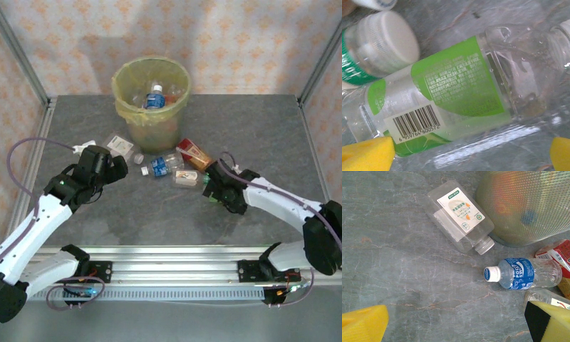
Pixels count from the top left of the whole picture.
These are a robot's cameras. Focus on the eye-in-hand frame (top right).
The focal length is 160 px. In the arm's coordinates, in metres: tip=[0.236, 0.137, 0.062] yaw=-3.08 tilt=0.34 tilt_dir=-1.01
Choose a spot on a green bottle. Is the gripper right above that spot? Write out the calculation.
Green bottle: pixel (456, 97)
Going straight down, the gripper lands at: (481, 115)
Offset right in the picture ≈ -0.009 m
Offset up in the picture ≈ 0.030 m
Picture right, in the arm's axes = (cos(yaw), sin(yaw)) = (cos(-3.08), sin(-3.08)) = (-0.998, -0.062)
Picture up, in the arm's axes = (-sin(yaw), cos(yaw)) = (0.062, -0.998)
Move = offset right · picture right + offset up · picture up = -0.009 · (-0.998, -0.062) + 0.030 · (0.062, -0.998) = (0.011, -0.029) m
Goal = tip + move = (0.236, 0.137) + (0.011, -0.029) = (0.247, 0.108) m
Length of the move = √(0.011² + (-0.029)²) = 0.031 m
Lined up (within 0.02 m)? 0.031 ≥ 0.02, so no
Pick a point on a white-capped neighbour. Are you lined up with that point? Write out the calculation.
White-capped neighbour: pixel (382, 43)
Going straight down, the gripper lands at: (481, 115)
Offset right in the picture ≈ -0.059 m
Offset up in the picture ≈ 0.060 m
Picture right, in the arm's axes = (cos(yaw), sin(yaw)) = (cos(-3.08), sin(-3.08)) = (-0.998, -0.062)
Picture up, in the arm's axes = (-sin(yaw), cos(yaw)) = (0.062, -0.998)
Move = offset right · picture right + offset up · picture up = -0.059 · (-0.998, -0.062) + 0.060 · (0.062, -0.998) = (0.063, -0.056) m
Goal = tip + move = (0.236, 0.137) + (0.063, -0.056) = (0.299, 0.081) m
Length of the move = √(0.063² + (-0.056)²) = 0.084 m
Lined up (within 0.02 m)? 0.084 ≥ 0.02, so no
